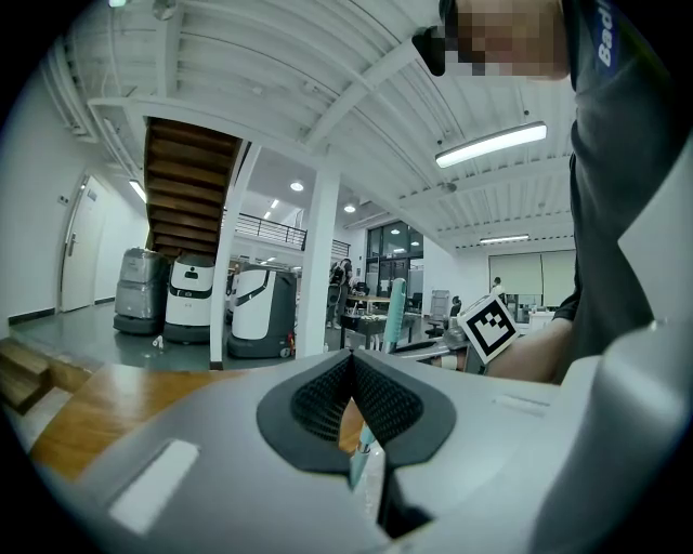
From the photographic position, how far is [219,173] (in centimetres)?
161.7

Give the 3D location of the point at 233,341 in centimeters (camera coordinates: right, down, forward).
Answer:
(-121.3, 75.7, 141.6)

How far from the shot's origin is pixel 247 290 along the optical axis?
1542 mm

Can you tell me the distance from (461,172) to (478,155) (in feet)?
2.560

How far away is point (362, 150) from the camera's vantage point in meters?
1.756

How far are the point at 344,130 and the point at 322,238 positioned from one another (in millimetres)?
1246

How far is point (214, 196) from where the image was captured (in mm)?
1765

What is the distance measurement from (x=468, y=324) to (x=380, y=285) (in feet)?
19.635

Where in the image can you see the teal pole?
(357, 461)

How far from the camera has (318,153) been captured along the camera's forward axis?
1650mm

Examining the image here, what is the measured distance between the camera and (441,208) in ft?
9.303

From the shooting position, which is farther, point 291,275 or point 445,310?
point 445,310

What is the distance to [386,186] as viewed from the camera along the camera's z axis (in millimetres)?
2412

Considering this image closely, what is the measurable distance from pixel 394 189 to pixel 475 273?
3766 millimetres

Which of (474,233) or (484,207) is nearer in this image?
(484,207)

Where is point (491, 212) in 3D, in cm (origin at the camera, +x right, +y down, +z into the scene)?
(284.8, -114.2, 256.2)

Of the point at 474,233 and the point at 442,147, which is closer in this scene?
the point at 442,147

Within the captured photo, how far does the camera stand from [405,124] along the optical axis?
1150mm
